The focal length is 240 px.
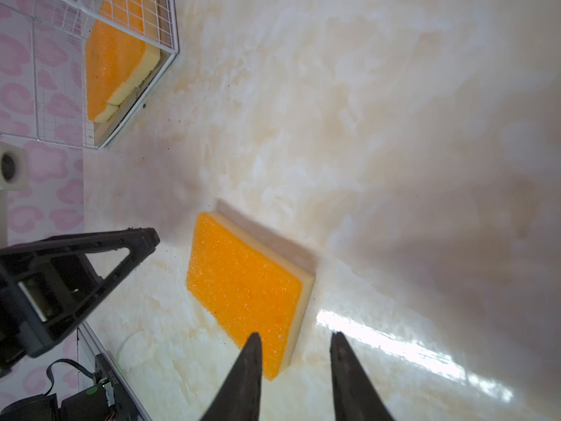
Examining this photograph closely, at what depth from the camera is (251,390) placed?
0.241 feet

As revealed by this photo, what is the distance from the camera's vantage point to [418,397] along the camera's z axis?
0.11 metres

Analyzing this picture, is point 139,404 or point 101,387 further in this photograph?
point 101,387

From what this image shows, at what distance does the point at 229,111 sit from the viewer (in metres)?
0.21

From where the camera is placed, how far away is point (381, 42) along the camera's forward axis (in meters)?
0.12

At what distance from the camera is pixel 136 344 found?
1.215ft

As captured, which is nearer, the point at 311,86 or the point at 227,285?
the point at 311,86

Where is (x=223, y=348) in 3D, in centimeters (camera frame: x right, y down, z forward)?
(-5.2, 12.0, 22.2)

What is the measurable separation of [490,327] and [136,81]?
376 mm

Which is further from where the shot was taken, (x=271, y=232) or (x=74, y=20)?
(x=74, y=20)

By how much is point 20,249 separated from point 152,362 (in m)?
0.25

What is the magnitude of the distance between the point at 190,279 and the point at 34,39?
28.16 inches

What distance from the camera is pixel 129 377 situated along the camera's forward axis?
39.5 cm

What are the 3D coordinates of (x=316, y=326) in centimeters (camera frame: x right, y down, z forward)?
(2.4, 7.0, 15.2)

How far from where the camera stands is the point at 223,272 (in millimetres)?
186

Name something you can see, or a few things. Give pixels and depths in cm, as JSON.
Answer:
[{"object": "sponge", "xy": [244, 285], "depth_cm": 16.9}]

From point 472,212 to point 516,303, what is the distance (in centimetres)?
3.7

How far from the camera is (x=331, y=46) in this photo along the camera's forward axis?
14.0 cm
